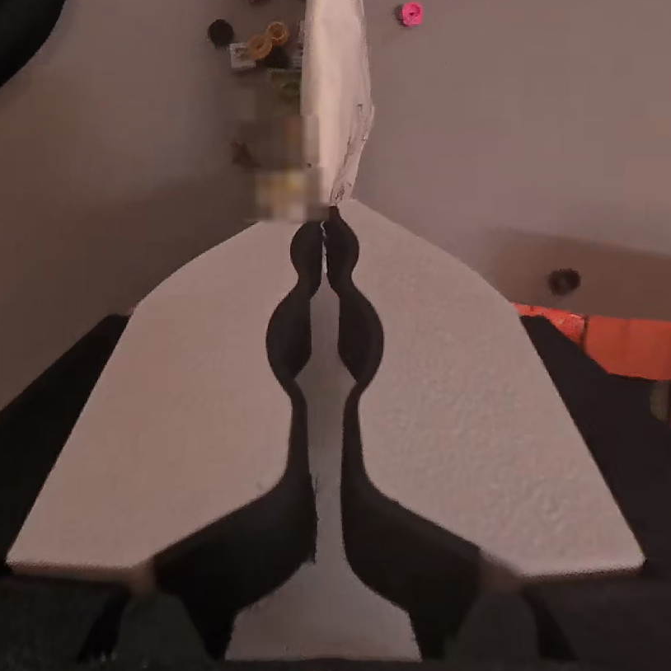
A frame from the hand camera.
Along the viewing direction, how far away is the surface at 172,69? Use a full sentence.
The distance from the camera to the surface at 172,69 is 20.9 centimeters.
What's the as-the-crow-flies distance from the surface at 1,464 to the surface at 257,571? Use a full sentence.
The surface at 257,571 lies at a distance from the surface at 1,464 of about 3.1 centimeters.
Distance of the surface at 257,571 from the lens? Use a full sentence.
In this image, the depth of the surface at 257,571 is roughly 7.5 centimeters.
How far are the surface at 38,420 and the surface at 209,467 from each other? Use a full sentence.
The actual distance between the surface at 38,420 and the surface at 209,467 is close to 2.2 centimeters.
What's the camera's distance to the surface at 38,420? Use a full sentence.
The camera sees the surface at 38,420 at a depth of 8.1 centimeters.
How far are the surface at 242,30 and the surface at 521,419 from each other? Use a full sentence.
Taking depth into account, the surface at 242,30 and the surface at 521,419 are 17.8 centimeters apart.
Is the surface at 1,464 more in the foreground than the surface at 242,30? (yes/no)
yes
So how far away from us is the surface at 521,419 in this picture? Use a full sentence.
From the viewpoint of this photo, the surface at 521,419 is 8.2 centimeters away.
